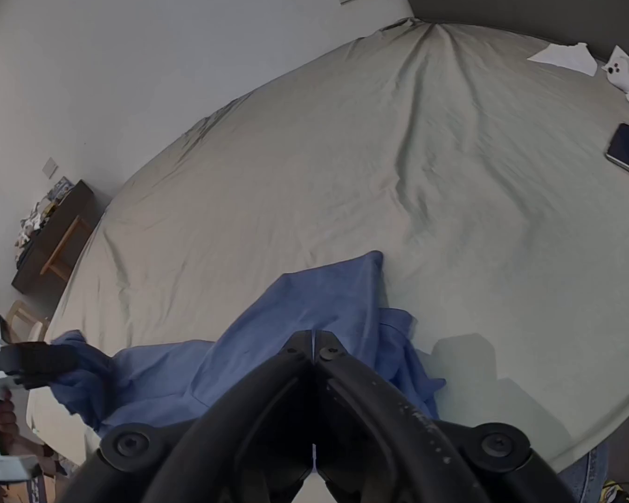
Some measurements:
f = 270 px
the surface at (476, 389) observed depth: 17 cm
distance between the surface at (162, 397) and the surface at (476, 389): 33 cm
the surface at (361, 245) camera range: 30 cm
depth difference (the surface at (100, 119) farther than the surface at (467, 317)): 88 cm
